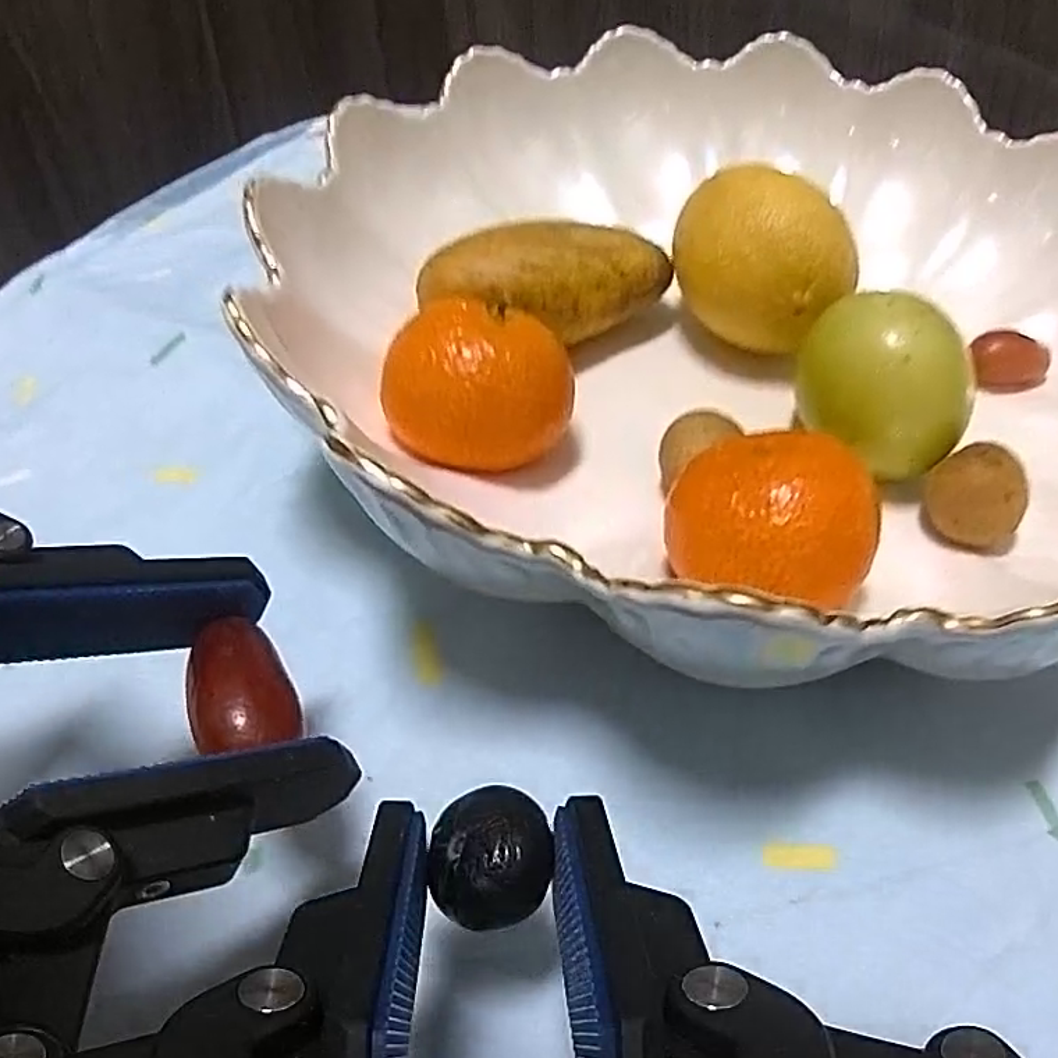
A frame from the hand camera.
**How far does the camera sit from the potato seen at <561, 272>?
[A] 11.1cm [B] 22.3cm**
B

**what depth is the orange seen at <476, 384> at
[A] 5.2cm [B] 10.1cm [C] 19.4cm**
C

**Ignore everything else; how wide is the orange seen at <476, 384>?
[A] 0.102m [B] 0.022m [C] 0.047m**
C

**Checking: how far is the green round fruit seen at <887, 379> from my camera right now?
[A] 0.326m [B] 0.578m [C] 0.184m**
C

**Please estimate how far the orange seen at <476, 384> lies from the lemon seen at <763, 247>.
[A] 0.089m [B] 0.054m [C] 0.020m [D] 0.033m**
A

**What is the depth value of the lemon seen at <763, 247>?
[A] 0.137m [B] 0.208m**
B

